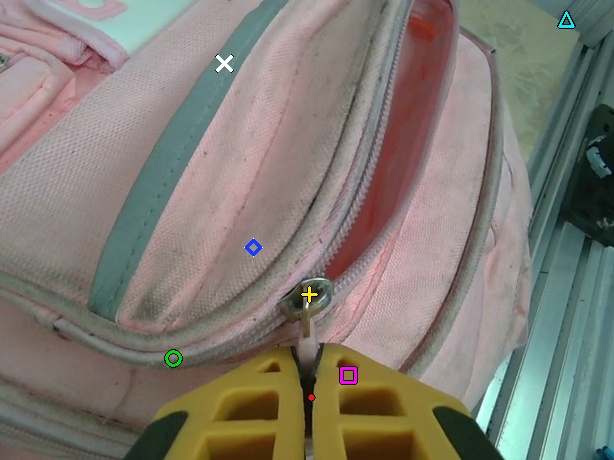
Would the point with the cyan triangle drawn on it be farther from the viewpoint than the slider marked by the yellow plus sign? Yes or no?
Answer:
Yes.
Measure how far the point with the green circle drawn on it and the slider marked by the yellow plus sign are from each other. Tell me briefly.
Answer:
Roughly 3.6 cm in a straight line.
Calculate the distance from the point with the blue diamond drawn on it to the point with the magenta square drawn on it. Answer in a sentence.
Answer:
That's roughly 3.9 cm.
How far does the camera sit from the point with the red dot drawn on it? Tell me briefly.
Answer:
About 7.0 cm.
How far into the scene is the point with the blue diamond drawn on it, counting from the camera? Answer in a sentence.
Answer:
The depth is 9.5 cm.
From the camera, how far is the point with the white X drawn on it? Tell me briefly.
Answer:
Roughly 11.3 cm from the viewpoint.
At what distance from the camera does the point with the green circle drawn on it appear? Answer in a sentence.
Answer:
The point with the green circle drawn on it sits about 8.9 cm away.
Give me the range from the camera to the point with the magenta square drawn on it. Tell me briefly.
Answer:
Estimated at 7.4 cm.
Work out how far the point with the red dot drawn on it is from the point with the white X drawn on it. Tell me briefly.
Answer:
Around 9.6 cm.
